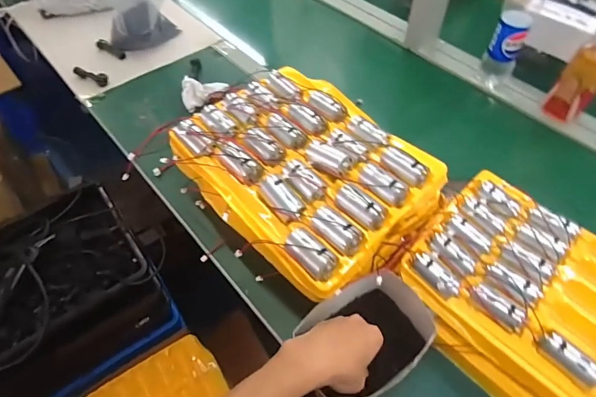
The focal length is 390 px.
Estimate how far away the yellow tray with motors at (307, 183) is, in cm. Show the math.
Endpoints: (224, 94), (396, 255)
Physical size ~ 33.8 cm
Apparent size = sqrt((396 - 224)**2 + (255 - 94)**2) = 236 px
Depth = focal length * physical size / apparent size = 390 * 33.8 / 236 = 55.9 cm
